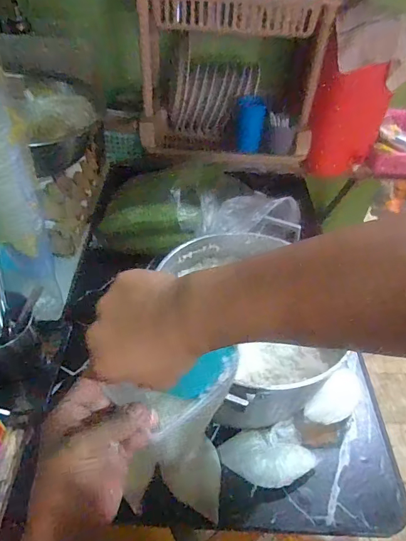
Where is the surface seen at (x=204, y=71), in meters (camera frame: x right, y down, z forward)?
(0.004, -0.528, 1.047)

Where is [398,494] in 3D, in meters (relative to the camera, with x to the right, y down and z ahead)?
(0.286, 0.328, 0.575)

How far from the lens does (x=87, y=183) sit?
880 mm

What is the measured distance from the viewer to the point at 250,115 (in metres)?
1.02

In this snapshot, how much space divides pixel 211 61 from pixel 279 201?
44.3cm

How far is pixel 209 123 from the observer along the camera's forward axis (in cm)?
111.1

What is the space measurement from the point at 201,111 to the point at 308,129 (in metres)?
0.30

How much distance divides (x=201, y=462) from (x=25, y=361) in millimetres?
306

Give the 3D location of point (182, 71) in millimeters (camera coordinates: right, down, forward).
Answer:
(-54, -526, 1046)

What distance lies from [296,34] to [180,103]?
336 millimetres

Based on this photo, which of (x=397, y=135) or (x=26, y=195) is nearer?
(x=26, y=195)

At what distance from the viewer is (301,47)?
0.95 meters

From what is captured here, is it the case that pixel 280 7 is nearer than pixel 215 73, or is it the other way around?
pixel 280 7

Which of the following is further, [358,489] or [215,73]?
[215,73]

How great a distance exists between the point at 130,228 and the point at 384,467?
656 mm

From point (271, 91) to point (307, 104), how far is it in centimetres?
10.0

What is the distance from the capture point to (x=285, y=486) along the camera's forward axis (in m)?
0.57

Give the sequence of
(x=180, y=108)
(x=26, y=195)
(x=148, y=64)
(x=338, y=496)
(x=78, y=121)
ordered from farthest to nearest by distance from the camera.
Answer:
(x=180, y=108) > (x=148, y=64) > (x=78, y=121) > (x=338, y=496) > (x=26, y=195)

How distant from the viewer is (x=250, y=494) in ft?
1.83

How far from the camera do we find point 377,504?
565 millimetres

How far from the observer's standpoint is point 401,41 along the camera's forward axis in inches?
33.44

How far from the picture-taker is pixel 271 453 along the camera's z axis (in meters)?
0.56

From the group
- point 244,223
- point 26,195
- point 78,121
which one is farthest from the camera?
point 244,223
